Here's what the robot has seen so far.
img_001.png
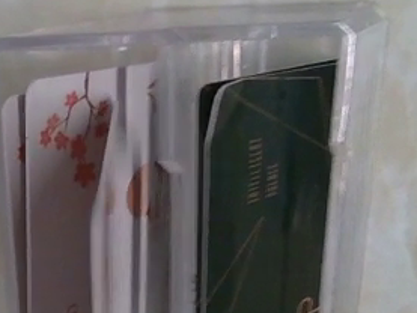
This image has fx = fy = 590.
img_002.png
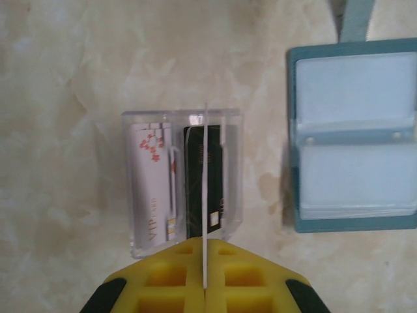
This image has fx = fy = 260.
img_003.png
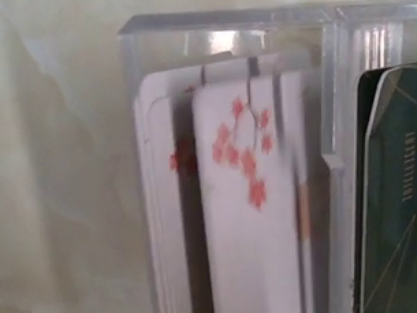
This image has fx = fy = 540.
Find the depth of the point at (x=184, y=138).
About 8.9 centimetres.
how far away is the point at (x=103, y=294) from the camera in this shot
About 16.9 centimetres.
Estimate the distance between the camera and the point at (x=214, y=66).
About 9.2 centimetres.
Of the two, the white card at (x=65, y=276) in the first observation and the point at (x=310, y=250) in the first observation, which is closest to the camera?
The white card at (x=65, y=276) in the first observation.
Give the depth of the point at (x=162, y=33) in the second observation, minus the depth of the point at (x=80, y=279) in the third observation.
4.6 centimetres.
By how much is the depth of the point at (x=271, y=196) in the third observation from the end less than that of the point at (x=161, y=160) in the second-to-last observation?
4.5 centimetres.
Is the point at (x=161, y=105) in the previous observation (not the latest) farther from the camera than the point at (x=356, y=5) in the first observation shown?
Yes.
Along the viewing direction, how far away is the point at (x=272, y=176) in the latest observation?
About 9.6 centimetres.
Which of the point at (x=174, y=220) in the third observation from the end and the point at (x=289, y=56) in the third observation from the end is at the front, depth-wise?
The point at (x=174, y=220) in the third observation from the end.
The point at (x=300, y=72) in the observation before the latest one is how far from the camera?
About 20.8 centimetres.
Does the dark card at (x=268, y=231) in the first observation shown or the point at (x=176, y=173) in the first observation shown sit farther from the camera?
The dark card at (x=268, y=231) in the first observation shown.
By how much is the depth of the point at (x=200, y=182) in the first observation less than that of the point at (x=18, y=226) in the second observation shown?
12.8 centimetres.
